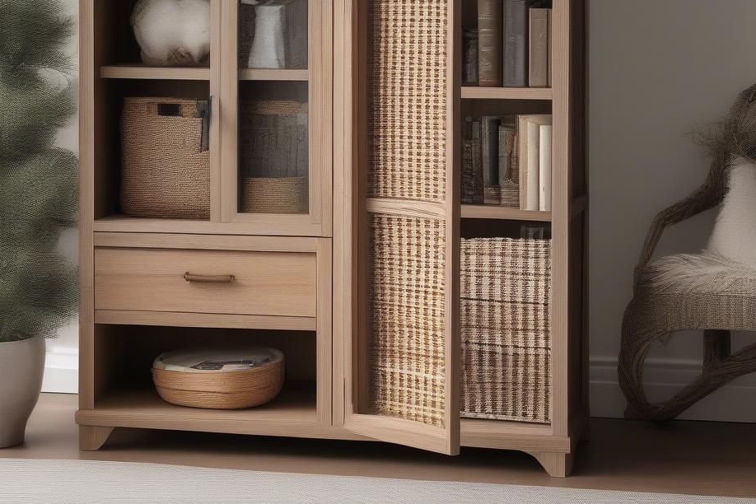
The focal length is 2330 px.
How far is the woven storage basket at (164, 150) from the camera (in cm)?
618.8
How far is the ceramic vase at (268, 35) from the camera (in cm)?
601.0
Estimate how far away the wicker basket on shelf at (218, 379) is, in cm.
614.4
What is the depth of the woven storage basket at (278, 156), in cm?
603.6
